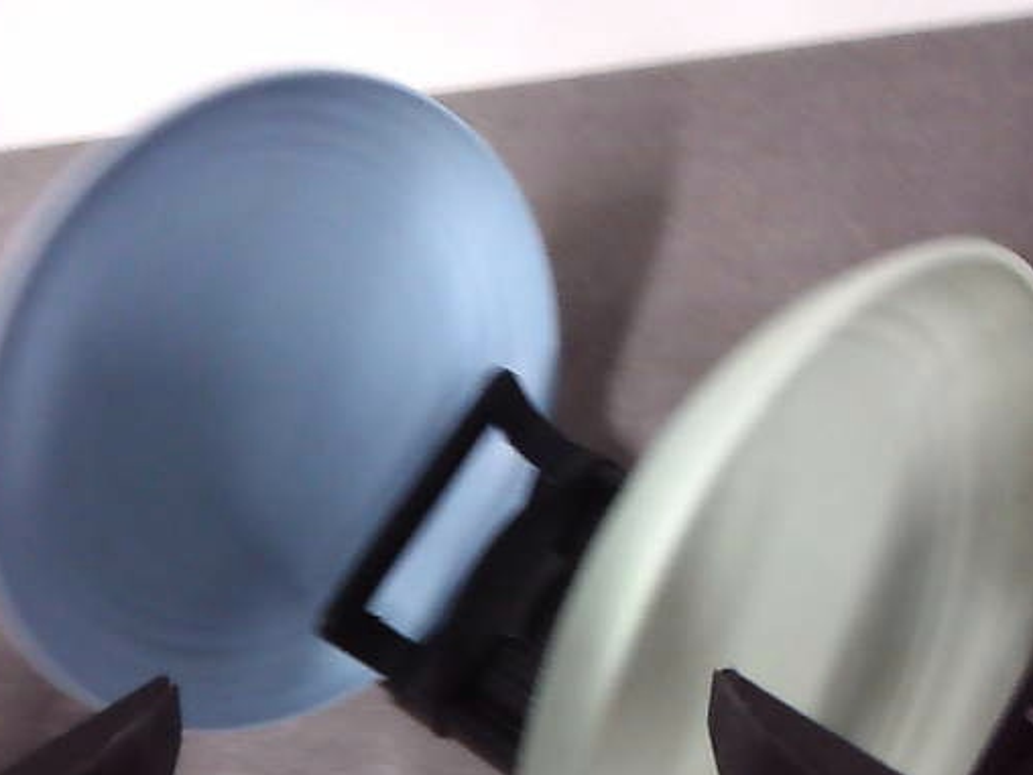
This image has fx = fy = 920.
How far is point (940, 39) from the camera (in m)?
0.395
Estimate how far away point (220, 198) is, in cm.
25.4
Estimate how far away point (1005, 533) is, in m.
0.242
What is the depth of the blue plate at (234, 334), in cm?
25.9
